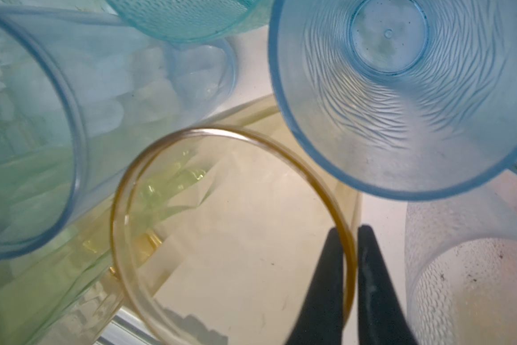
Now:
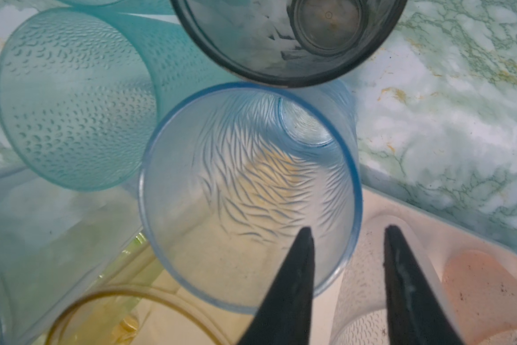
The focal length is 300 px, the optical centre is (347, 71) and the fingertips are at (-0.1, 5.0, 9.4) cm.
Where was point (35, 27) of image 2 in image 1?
out of view
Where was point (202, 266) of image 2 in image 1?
[321, 138]
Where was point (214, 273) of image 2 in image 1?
[333, 149]
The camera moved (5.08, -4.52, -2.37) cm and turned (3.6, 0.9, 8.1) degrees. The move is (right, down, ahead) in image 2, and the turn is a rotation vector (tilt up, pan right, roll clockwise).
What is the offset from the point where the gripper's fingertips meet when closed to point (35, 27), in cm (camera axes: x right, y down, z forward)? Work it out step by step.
Match in image 1: out of view, so can't triangulate
Depth ~ 13.2 cm
Right of the camera ~ -13.8 cm
Down from the camera ~ -1.8 cm
From the fingertips = (right, down, depth) - fingertips = (-13.8, -1.8, 13.2) - (-0.1, 5.0, 9.4) = (-13.7, -6.8, 3.8) cm
If I closed now, would that point be between the fingertips? no
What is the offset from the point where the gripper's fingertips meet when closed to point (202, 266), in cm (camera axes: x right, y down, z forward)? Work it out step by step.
Match in image 1: (321, 138)
Lens distortion: small
With the camera's turn undone = (321, 138) rotated by (-3.6, -0.9, -8.1) degrees = (327, 162)
Parallax in x = 327 - 202 = 125 px
Pixels from centre = 327 - 347 = -20 px
Depth = (focal length * move right - pixels from centre * move ahead) / parallax = (300 * 5.08 - (-20) * (-2.37)) / 125 = (1524 - 47.4) / 125 = 1476.6 / 125 = 11.8 cm
Right of the camera ~ -5.7 cm
Down from the camera ~ 7.2 cm
From the fingertips = (right, down, depth) - fingertips = (-5.7, 7.2, 11.8) - (-0.1, 5.0, 9.4) = (-5.6, 2.2, 2.4) cm
If I closed now, would that point be between the fingertips? no
